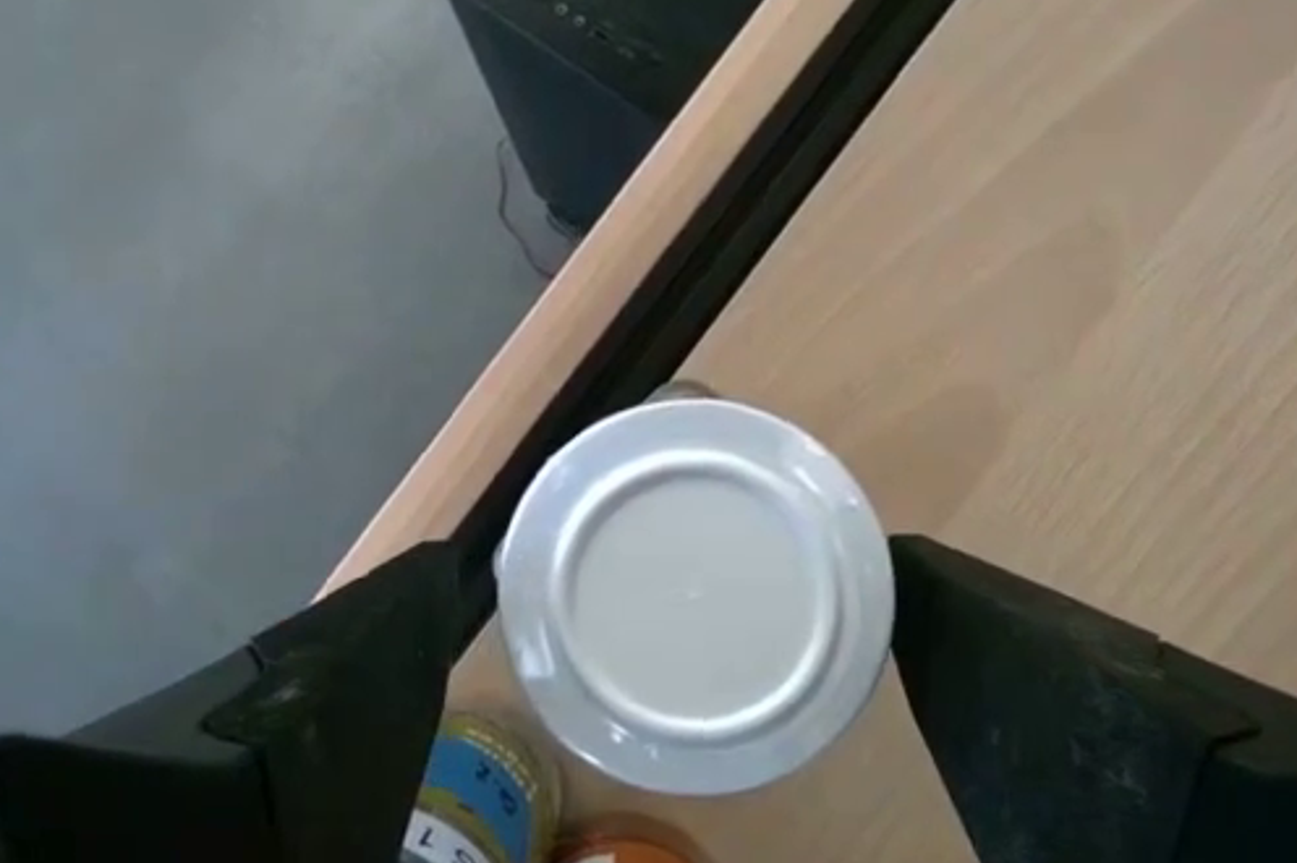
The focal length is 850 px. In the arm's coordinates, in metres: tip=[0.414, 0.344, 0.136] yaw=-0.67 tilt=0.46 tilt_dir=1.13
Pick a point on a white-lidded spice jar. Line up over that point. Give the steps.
White-lidded spice jar: at (696, 594)
Where the gripper would land: (662, 575)
Gap right in the image ≈ 0.004 m
Gap up in the image ≈ 0.000 m
Image right, in the arm's axes = (cos(yaw), sin(yaw)) = (cos(-0.67), sin(-0.67)) = (0.784, -0.621)
Image up, in the arm's axes = (-sin(yaw), cos(yaw)) = (0.621, 0.784)
Move = gap right × image right + gap up × image up = 0.004 × (0.784, -0.621) + 0.000 × (0.621, 0.784) = (0.003, -0.002) m
New position = tip + move = (0.414, 0.344) + (0.003, -0.002) = (0.417, 0.342) m
Length of the move = √(0.003² + (-0.002)²) = 0.004 m
Lined up already (within 0.02 m)? 0.004 < 0.02, so yes
